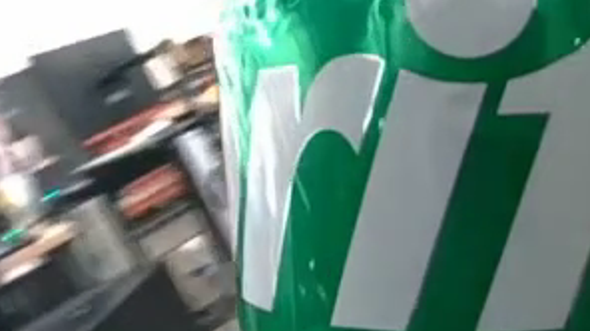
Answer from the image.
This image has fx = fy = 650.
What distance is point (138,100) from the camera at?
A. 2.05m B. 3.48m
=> B. 3.48m
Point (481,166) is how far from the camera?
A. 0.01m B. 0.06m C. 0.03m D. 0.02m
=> B. 0.06m
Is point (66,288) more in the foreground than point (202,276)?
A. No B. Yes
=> B. Yes
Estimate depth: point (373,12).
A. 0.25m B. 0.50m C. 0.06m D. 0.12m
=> C. 0.06m
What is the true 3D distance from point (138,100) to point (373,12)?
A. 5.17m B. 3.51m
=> B. 3.51m
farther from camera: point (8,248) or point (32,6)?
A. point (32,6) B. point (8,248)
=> A. point (32,6)
